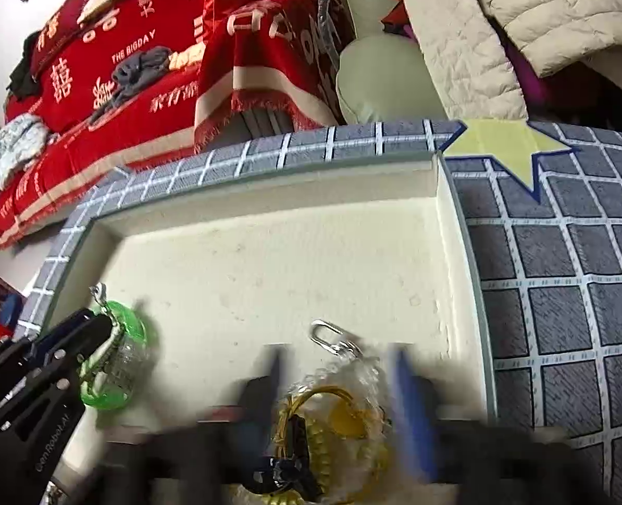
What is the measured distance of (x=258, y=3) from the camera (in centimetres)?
61.1

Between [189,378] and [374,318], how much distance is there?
105 mm

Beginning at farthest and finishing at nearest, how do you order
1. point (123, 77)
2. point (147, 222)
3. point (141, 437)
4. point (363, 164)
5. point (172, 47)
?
point (172, 47) > point (123, 77) > point (147, 222) > point (363, 164) > point (141, 437)

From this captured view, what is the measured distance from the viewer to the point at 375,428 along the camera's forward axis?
112 mm

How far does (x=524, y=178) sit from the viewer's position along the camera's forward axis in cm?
17.9

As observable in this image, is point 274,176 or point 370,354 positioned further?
point 274,176

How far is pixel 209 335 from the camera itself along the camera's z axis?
0.564 feet

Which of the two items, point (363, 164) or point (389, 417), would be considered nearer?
point (389, 417)

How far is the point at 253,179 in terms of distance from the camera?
7.85 inches

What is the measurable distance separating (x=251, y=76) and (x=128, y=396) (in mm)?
696

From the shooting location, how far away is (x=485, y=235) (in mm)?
163

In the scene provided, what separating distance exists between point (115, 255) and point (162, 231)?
56 mm

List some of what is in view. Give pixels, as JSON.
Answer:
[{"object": "yellow coil band", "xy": [318, 430]}, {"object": "clear bead chain", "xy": [327, 333]}, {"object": "green bangle", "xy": [130, 333]}]

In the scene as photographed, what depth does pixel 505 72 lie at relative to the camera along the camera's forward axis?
315mm

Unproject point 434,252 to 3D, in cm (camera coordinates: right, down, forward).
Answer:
(6.7, 0.0, 16.5)

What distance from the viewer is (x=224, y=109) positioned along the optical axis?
72.3 centimetres

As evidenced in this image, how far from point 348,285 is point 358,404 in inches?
2.59

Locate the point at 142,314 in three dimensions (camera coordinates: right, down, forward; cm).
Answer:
(-11.7, 4.1, 19.7)
